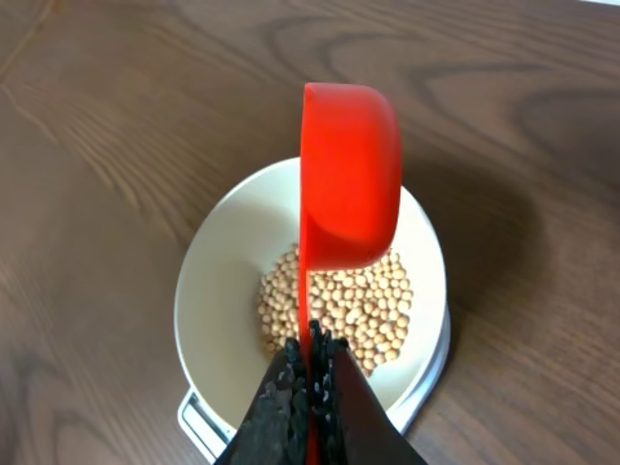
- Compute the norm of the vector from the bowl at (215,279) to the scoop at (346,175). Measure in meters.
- 0.211 m
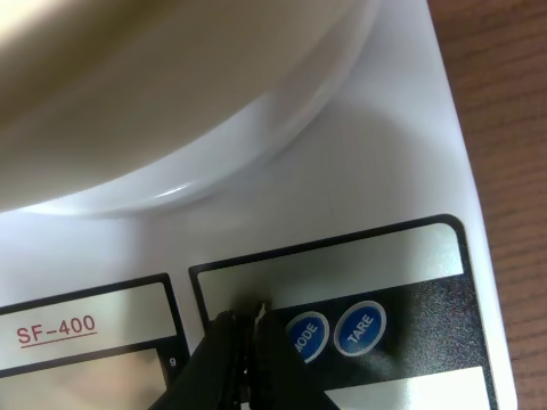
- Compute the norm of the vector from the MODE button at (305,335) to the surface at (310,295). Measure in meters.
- 0.010 m
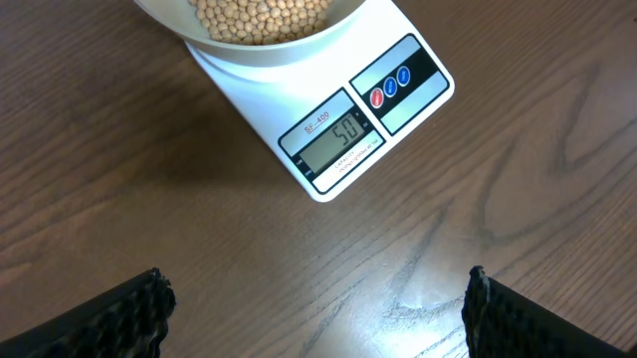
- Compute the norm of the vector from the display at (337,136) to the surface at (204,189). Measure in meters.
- 0.114 m
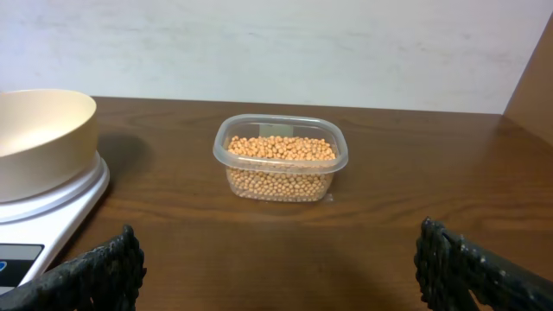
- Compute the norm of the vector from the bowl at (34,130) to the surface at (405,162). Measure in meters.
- 0.521 m
